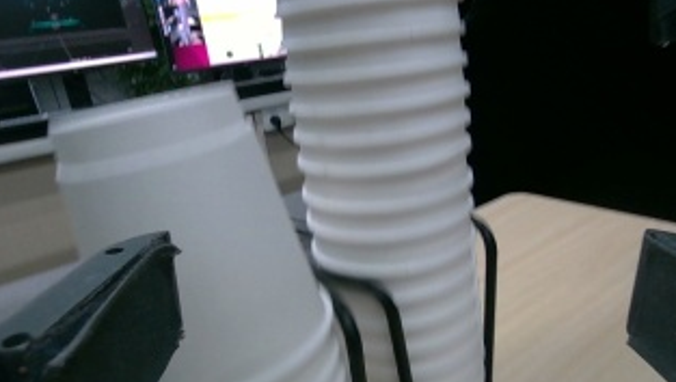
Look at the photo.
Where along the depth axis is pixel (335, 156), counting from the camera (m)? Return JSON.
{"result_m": 0.21}
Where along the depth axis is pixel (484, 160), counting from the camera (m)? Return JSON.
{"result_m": 1.48}
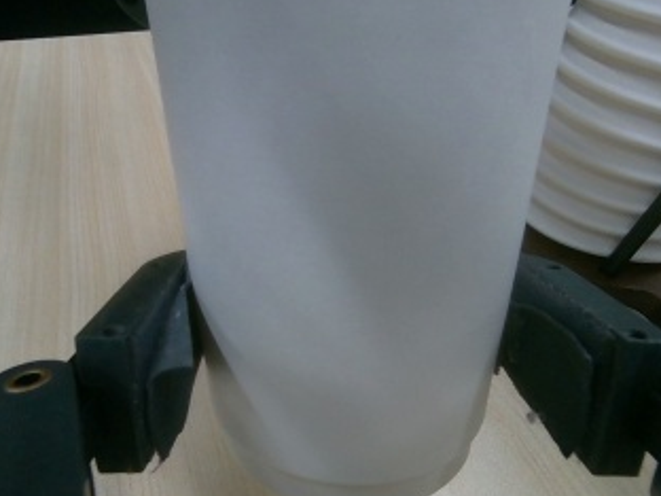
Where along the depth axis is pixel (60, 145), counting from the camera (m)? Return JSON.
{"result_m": 0.25}
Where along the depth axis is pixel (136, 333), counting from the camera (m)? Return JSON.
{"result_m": 0.06}
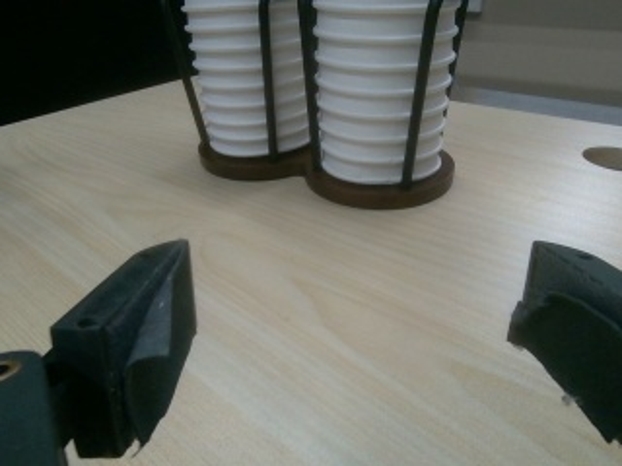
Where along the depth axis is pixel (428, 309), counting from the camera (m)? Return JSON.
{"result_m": 0.19}
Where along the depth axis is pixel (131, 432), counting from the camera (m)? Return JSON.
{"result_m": 0.07}
